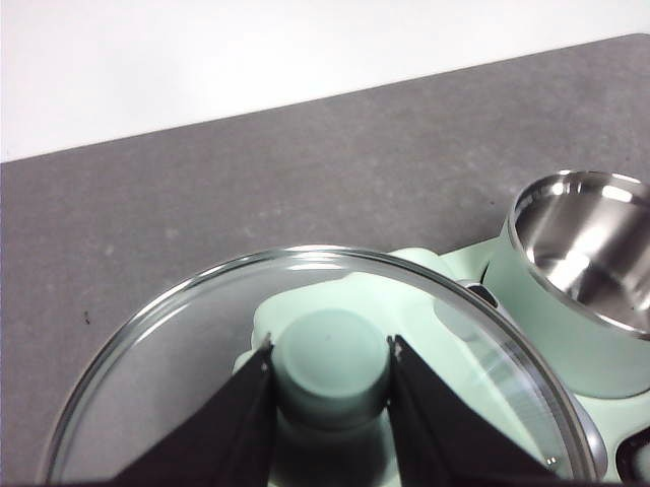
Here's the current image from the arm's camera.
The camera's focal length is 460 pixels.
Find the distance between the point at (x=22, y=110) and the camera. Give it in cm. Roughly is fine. 54
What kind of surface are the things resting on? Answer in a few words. A dark grey-brown flat surface.
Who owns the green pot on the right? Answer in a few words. Can't tell from the photo.
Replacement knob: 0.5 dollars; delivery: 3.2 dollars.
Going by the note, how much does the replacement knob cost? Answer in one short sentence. The replacement knob costs 0.5 dollars.
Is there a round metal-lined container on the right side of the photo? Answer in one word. Yes
